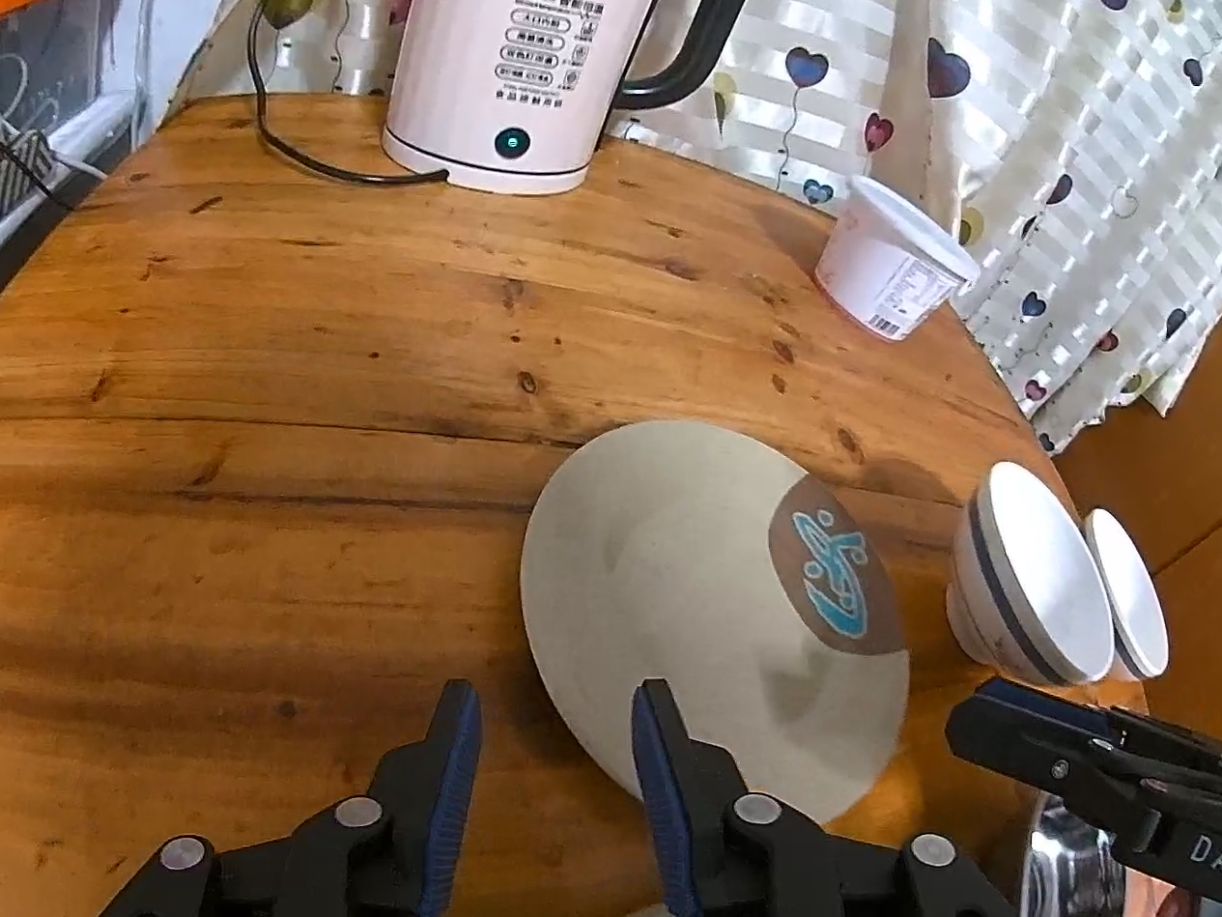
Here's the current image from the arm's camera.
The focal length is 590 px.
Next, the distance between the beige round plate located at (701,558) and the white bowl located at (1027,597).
13.5 cm

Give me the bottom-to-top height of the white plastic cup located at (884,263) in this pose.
8.7 cm

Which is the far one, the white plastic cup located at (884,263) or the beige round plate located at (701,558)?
the white plastic cup

